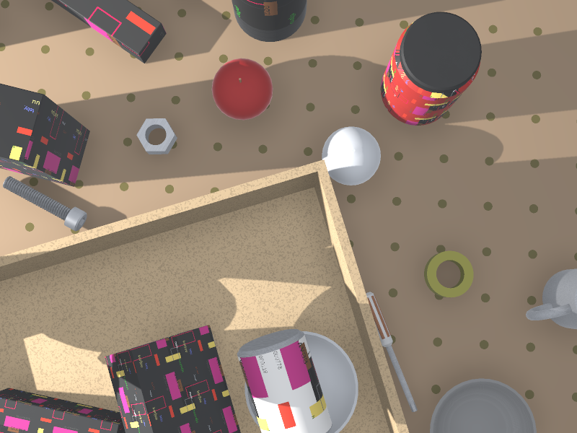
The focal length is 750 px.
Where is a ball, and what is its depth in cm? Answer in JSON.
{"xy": [351, 155], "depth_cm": 82.6}
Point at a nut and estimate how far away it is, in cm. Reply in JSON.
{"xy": [150, 127], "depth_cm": 88.1}
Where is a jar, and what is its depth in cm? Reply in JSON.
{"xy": [430, 68], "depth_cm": 74.7}
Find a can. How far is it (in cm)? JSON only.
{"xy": [284, 384], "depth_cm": 76.3}
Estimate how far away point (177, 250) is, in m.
0.88
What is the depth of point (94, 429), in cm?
80.0
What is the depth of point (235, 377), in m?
0.86
